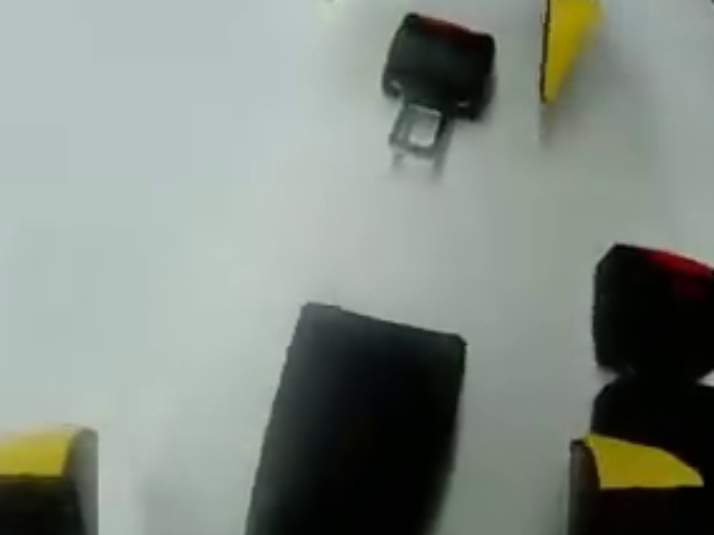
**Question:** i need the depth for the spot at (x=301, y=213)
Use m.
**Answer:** 0.21

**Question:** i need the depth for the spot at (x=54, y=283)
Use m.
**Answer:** 0.18

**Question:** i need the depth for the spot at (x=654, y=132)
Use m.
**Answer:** 0.26

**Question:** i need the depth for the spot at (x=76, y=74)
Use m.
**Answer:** 0.24

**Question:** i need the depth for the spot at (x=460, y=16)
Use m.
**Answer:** 0.30

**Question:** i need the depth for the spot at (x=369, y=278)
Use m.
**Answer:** 0.20

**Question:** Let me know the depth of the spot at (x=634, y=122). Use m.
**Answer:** 0.26

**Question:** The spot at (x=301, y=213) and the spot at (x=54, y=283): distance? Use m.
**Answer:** 0.10

